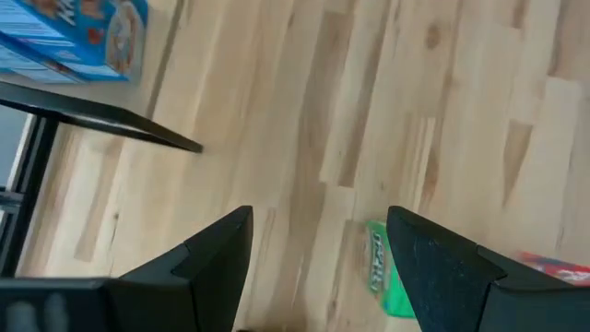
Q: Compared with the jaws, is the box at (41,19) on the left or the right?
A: Left.
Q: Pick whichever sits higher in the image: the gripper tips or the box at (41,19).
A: The box at (41,19).
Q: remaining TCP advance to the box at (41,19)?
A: About 18.7 centimetres.
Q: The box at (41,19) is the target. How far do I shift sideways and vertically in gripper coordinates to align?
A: 23.1 centimetres to the left; 8.9 centimetres up.
